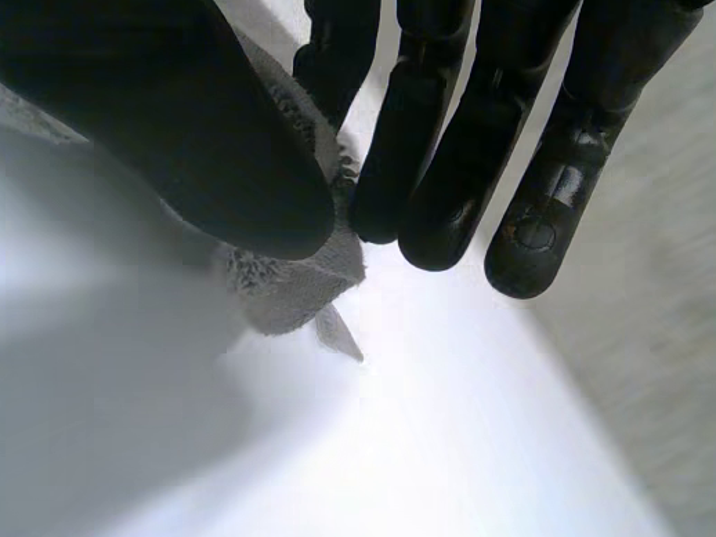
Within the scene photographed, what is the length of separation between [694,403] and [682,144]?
0.273 meters

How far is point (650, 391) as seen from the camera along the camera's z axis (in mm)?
588

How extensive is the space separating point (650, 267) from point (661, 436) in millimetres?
186

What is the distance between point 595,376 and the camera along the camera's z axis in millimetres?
609

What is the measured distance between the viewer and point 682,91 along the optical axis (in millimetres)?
554

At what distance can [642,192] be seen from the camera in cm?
57.6

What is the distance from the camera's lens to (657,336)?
1.905ft

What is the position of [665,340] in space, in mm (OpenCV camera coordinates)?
(328, 77, 578)

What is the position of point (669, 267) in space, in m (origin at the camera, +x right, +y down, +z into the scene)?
(0.328, -0.001, 0.571)

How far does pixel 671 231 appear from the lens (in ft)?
1.864

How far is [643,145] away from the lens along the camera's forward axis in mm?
572

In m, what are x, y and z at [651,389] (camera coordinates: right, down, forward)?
(0.319, 0.132, 0.587)

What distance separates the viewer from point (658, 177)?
0.568m

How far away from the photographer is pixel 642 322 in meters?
0.586
